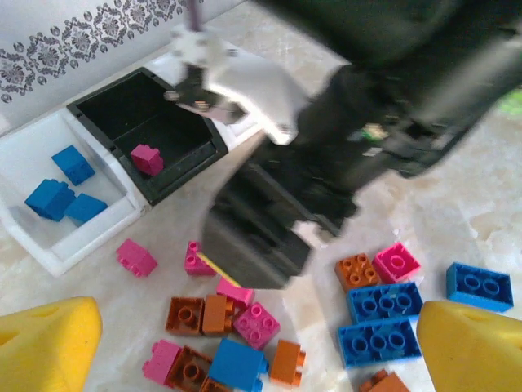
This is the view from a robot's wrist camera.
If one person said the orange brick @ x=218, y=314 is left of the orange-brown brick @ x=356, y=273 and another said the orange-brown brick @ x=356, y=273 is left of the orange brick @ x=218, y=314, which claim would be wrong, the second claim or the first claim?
The second claim
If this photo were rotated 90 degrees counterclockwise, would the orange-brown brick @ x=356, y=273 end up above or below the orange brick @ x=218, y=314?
Above
